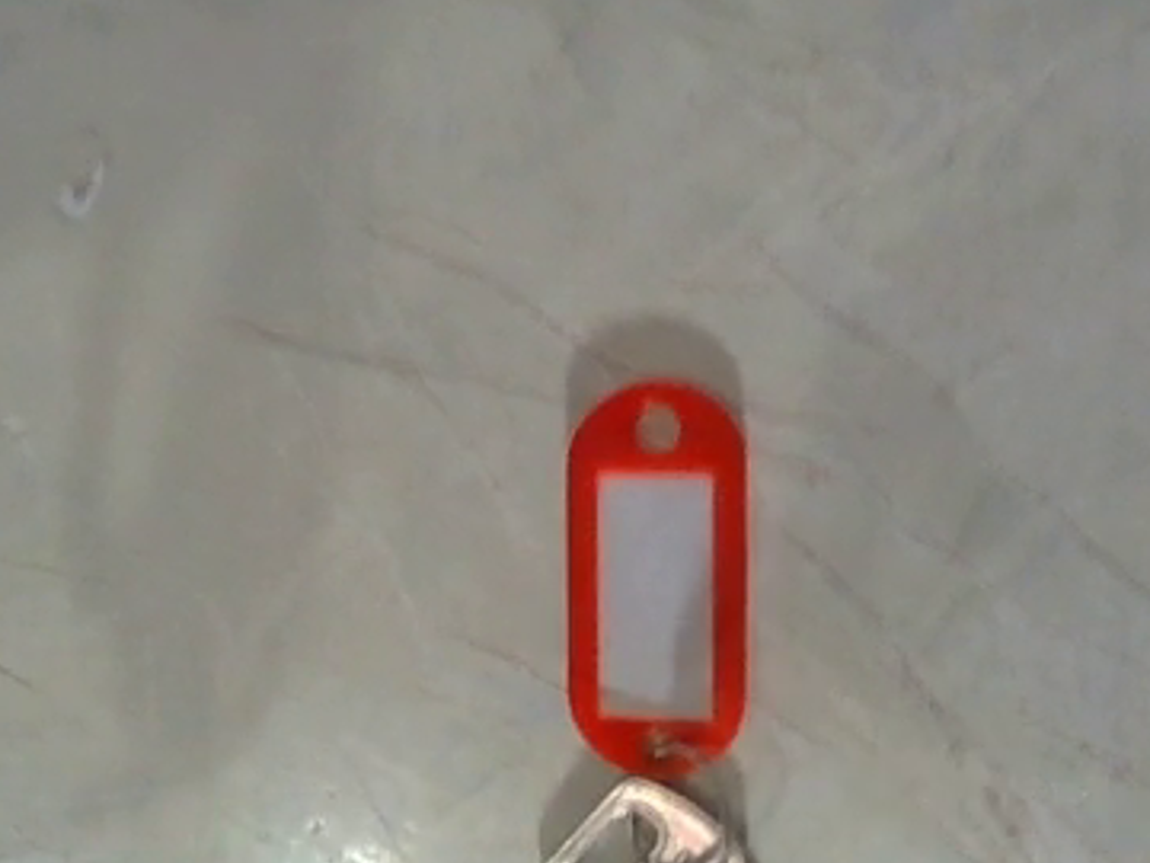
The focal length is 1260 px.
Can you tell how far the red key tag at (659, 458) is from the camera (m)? 0.156
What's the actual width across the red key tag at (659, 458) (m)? 0.022
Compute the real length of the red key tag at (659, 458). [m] 0.049
